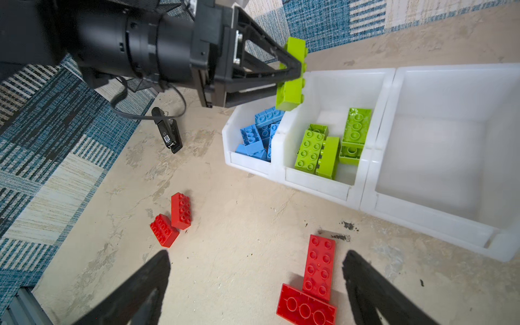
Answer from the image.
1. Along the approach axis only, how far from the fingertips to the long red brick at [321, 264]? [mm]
86 mm
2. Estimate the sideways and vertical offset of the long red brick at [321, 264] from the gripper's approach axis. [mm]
right 82 mm, down 123 mm
